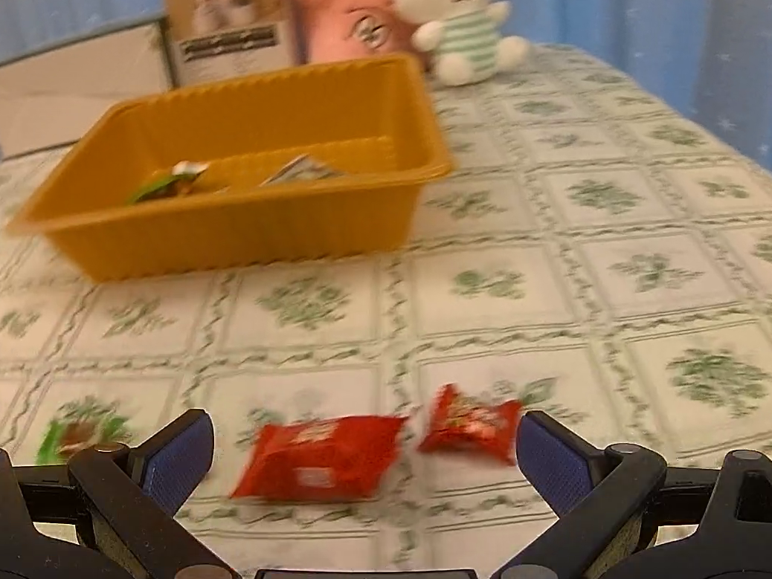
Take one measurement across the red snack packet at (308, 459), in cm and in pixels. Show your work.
Physical size ≈ 5.4 cm
Opposite edges: (248, 462), (395, 456)
Size in pixels = √((395 - 248)² + (462 - 456)²) = 147 px
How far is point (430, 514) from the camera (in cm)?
19.2
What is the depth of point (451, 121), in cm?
48.2
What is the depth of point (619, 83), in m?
0.538
